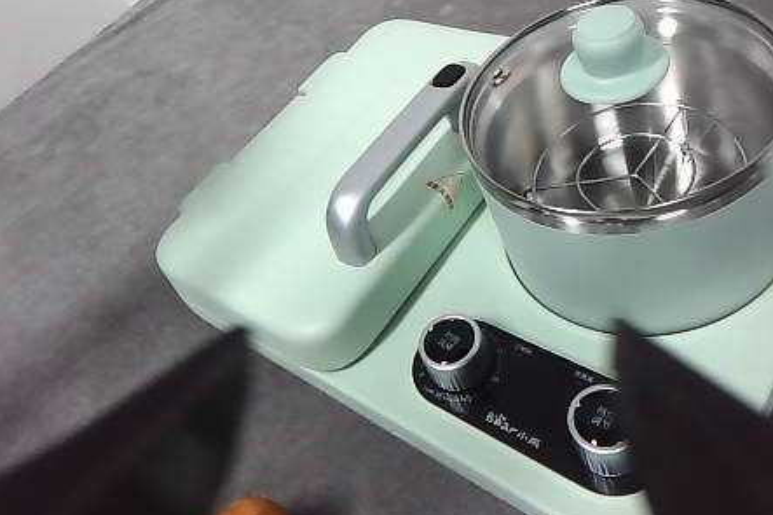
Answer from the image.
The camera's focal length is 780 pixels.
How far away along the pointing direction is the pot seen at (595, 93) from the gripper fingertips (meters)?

0.231

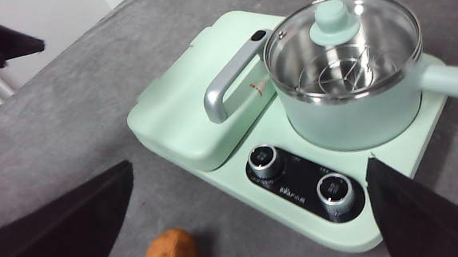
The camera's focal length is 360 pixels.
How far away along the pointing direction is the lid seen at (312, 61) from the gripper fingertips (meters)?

0.280

